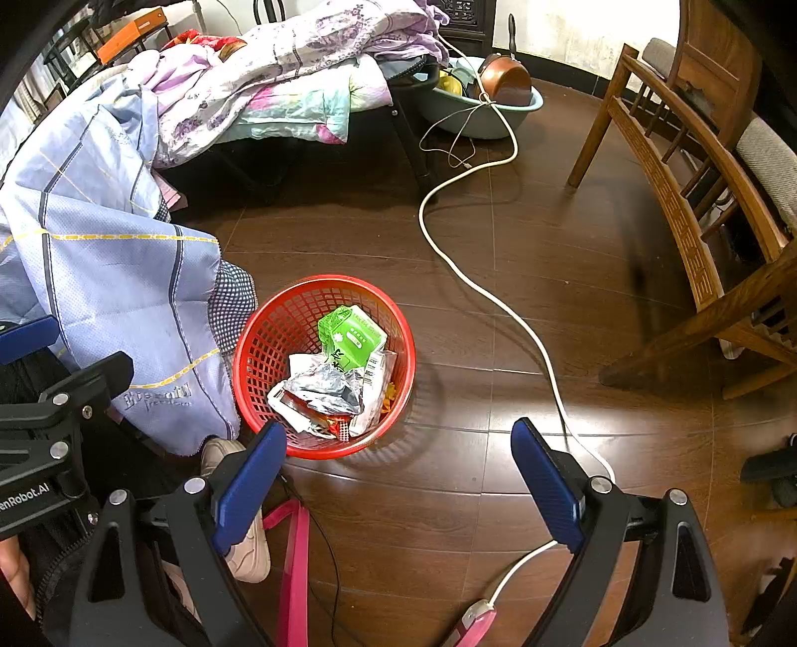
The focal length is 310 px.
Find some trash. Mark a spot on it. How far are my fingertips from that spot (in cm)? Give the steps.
Where the fingertips would meet: at (402, 424), depth ≈ 12.9 cm
Trash: at (349, 335), depth ≈ 36.9 cm
Ahead = object depth - fingertip depth = 36.9 - 12.9 = 24.0 cm
Right of the fingertips ≈ -6.2 cm
Down from the fingertips ≈ -4.1 cm
Distance = √(ahead² + right² + down²) = √(24.0² + (-6.2)² + (-4.1)²) = 25.1 cm
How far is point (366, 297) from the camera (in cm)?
35.8
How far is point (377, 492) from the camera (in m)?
0.436
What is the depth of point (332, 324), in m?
0.364
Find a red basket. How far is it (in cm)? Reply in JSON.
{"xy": [283, 329], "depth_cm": 38.6}
